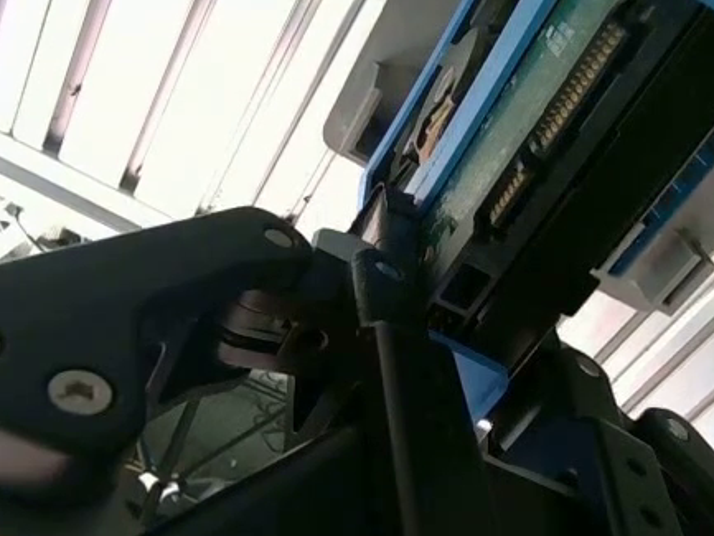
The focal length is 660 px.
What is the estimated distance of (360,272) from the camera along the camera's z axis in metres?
0.112

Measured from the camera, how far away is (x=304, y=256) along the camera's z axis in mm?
111

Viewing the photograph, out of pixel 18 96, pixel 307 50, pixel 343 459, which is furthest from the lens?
pixel 18 96

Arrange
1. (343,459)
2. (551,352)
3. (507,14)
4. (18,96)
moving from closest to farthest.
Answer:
(343,459) → (551,352) → (507,14) → (18,96)

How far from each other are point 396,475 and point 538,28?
3.65 inches

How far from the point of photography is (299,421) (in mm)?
107

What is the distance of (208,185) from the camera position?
347mm

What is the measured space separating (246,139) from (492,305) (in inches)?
9.47

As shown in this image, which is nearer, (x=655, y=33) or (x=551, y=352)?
(x=655, y=33)

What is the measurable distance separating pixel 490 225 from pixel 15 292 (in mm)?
73

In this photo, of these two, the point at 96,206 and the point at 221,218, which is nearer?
the point at 221,218

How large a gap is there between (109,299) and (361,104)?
0.228m

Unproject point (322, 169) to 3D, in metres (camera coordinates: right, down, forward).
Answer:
(-0.017, -0.050, 0.338)

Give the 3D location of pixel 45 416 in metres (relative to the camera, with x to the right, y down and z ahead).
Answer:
(-0.030, 0.015, 0.065)

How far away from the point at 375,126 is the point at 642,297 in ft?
0.565

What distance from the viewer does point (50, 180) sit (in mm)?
351

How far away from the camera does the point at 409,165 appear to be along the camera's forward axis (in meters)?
0.183

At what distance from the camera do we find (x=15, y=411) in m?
0.064

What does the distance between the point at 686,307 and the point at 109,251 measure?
1.149ft

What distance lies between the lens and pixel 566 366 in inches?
4.66

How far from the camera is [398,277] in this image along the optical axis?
0.384 ft

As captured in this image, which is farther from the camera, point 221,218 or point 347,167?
point 347,167

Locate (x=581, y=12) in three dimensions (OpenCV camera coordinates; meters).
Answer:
(0.038, -0.043, 0.109)
